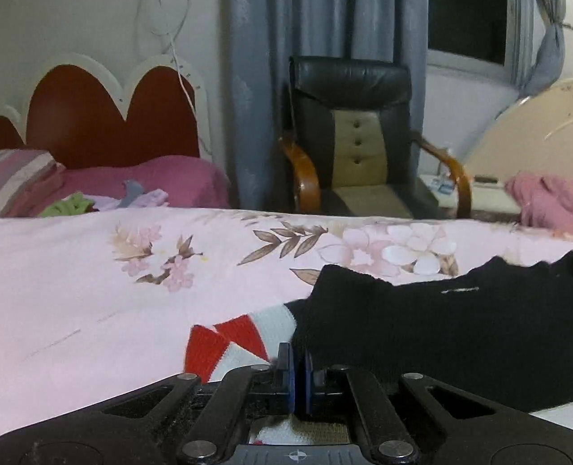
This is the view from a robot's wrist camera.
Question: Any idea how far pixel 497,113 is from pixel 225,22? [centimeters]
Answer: 127.5

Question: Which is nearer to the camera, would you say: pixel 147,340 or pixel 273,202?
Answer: pixel 147,340

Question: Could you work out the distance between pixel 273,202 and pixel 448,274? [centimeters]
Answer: 123.1

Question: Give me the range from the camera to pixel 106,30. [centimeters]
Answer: 115.1

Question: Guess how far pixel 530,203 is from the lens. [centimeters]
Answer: 117.5

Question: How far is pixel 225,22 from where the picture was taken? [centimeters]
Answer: 117.6

